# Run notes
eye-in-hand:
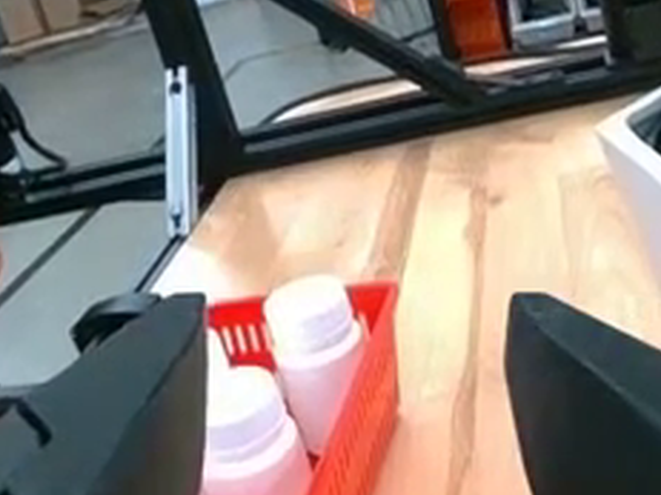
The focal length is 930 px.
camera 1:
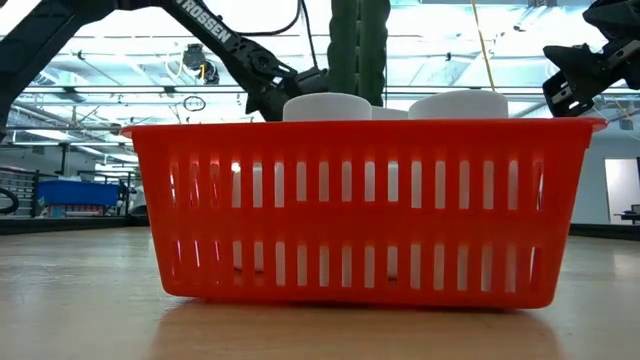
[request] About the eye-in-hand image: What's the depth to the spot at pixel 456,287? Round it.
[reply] about 53 centimeters
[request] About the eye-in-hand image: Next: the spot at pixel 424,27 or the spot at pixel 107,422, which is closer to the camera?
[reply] the spot at pixel 107,422
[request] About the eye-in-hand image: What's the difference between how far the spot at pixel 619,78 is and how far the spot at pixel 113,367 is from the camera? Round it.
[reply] about 63 centimeters
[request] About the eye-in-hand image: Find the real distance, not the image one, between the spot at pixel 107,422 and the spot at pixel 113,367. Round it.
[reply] about 1 centimeter
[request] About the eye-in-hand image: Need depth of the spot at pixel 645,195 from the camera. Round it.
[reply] about 26 centimeters
